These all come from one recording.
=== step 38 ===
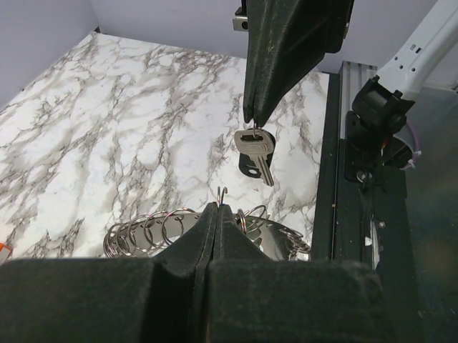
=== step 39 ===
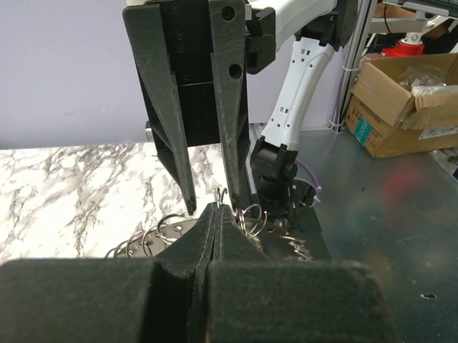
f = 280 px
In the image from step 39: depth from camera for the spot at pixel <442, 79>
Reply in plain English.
It's 75.4 cm away.

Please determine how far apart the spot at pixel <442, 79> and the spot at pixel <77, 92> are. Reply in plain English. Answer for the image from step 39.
Roughly 98.8 cm.

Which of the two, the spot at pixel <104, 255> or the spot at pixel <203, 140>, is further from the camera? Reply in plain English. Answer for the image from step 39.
I think the spot at pixel <104, 255>.

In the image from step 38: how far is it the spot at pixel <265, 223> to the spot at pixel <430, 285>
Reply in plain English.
That's roughly 26.2 cm.

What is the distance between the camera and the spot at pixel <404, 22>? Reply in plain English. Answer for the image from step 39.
Estimated at 74.0 cm.

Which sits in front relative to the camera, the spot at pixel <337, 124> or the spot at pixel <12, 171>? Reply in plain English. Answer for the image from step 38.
The nearer one is the spot at pixel <12, 171>.

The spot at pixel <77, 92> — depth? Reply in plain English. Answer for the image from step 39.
The depth is 74.6 cm.

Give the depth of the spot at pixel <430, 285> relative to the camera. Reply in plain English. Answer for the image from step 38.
Approximately 41.8 cm.

